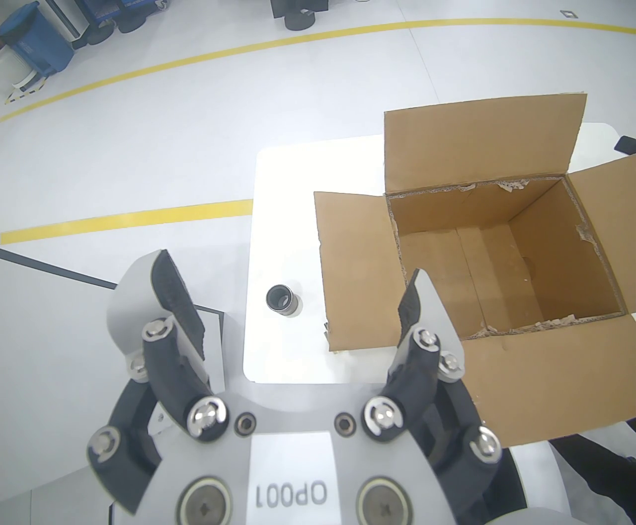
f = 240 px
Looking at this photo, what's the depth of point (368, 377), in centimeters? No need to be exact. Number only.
44

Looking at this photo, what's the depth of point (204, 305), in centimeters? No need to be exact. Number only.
117

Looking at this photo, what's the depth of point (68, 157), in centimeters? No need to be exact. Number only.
164

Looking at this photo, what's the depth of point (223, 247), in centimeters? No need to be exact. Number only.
125

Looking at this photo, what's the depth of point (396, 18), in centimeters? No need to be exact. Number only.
175

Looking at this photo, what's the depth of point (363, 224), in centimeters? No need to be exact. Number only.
35

